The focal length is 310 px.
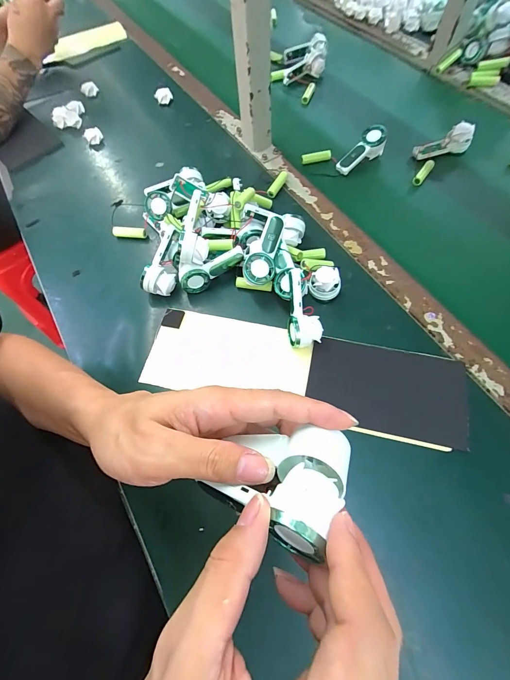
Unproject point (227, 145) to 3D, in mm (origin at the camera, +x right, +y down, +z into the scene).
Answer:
(-54, -382, 608)

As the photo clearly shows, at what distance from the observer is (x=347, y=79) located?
0.70m

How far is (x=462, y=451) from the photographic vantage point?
0.34 metres

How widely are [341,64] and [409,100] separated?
0.18m

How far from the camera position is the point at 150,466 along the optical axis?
0.17 metres

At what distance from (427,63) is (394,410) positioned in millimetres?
769

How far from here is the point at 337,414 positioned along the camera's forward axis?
190 mm

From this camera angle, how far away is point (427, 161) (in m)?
0.53

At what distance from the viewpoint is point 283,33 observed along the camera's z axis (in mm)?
856

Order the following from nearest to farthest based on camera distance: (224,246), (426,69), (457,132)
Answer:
(224,246) < (457,132) < (426,69)

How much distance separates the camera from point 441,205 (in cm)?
52.2

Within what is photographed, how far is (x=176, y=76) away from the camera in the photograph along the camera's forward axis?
773 mm

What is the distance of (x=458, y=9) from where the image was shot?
22.17 inches

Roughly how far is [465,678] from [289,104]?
0.92 metres

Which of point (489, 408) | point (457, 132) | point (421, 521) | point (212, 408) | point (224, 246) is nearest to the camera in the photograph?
point (212, 408)

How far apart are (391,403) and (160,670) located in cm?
31.6

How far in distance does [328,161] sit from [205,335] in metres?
0.41

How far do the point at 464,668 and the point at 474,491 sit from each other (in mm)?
149

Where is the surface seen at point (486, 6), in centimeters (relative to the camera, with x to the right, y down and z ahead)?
(45.8, -66.0, 61.3)

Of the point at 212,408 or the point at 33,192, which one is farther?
the point at 33,192

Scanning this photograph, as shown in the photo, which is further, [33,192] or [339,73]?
[339,73]

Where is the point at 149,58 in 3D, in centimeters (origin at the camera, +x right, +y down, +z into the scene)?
(-27.6, -73.8, 81.0)
